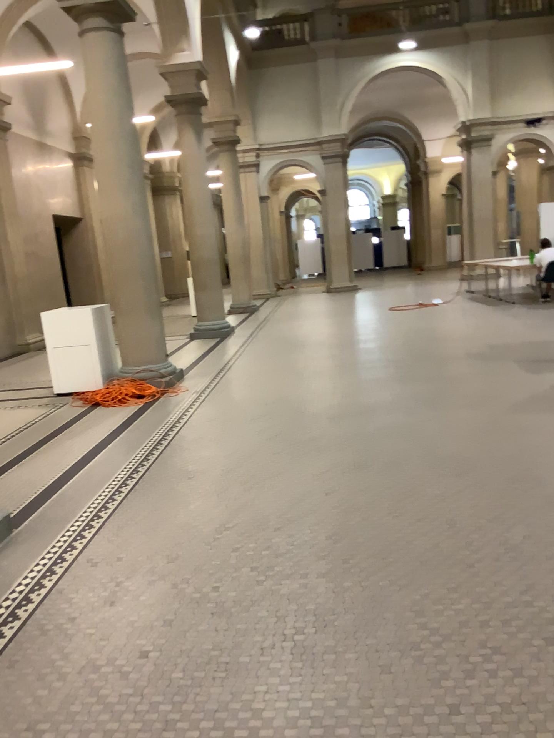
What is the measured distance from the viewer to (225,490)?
12.6ft

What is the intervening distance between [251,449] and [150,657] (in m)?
2.30

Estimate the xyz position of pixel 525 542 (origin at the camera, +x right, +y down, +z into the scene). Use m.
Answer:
(1.17, 0.85, 2.88)

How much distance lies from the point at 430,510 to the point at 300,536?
2.41ft

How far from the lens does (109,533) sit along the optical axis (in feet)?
11.0

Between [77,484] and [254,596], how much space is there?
1.95 m

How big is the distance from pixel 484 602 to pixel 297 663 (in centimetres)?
80

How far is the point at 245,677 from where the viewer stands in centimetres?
215

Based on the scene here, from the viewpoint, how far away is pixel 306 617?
2.46m

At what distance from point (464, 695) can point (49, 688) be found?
1.44 metres

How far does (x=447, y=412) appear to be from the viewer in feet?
16.4

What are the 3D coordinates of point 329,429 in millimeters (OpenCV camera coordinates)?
(421, 544, 4848)

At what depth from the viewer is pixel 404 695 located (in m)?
2.00

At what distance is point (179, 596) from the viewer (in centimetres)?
269

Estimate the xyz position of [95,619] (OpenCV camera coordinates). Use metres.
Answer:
(-0.76, 1.09, 2.57)

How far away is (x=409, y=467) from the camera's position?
12.9ft

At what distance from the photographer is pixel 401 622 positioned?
237 centimetres
